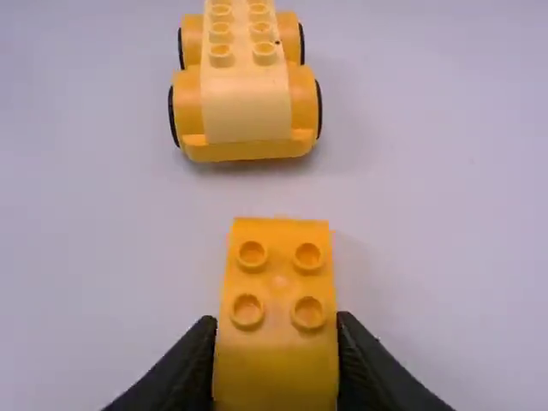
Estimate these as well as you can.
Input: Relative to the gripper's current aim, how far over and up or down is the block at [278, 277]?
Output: 0.0 centimeters right and 1.7 centimeters up, then it's aligned.
